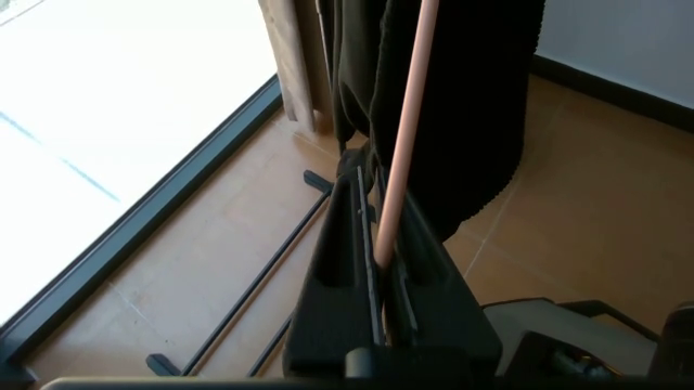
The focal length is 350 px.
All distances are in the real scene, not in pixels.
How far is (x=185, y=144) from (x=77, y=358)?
2.667 ft

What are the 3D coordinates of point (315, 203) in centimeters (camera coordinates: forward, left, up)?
(125.1, 10.4, -2.7)

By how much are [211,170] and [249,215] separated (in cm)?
27.1

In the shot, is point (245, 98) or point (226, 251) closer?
point (226, 251)

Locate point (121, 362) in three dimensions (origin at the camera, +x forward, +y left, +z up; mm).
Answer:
(1037, 664, -499)

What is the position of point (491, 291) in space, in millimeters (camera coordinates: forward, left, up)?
(1050, -442, -290)

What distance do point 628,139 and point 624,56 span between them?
29.1 centimetres

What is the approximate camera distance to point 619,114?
1.326m

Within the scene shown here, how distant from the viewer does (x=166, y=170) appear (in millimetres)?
1350

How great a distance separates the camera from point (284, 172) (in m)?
1.336

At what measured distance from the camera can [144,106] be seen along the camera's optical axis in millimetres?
1252

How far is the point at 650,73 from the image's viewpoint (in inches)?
47.10

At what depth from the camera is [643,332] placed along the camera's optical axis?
843mm

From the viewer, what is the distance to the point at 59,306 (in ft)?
3.605

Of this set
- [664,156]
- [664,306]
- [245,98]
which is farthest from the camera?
[245,98]

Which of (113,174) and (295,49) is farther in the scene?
(113,174)

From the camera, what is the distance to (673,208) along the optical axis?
3.679 feet

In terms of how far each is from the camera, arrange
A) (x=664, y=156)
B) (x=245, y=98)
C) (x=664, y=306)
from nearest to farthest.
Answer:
(x=664, y=306), (x=664, y=156), (x=245, y=98)

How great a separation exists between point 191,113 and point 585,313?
1.451 m

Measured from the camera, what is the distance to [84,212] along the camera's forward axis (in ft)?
4.048

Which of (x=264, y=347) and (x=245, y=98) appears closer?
(x=264, y=347)

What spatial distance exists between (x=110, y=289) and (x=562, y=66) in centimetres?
183.6

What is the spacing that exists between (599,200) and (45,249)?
1.869 metres
